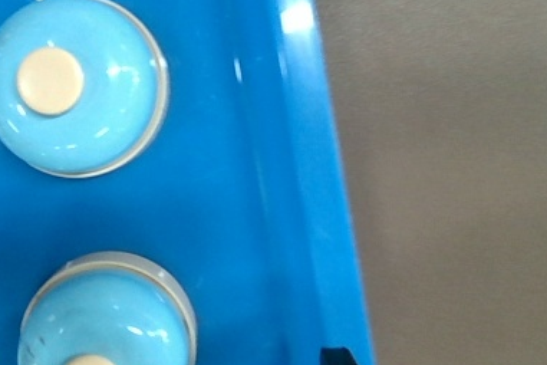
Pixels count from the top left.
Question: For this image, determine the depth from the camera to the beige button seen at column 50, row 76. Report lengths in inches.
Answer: approx. 6.6 in

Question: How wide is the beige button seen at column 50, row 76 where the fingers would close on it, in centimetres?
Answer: approx. 2.0 cm

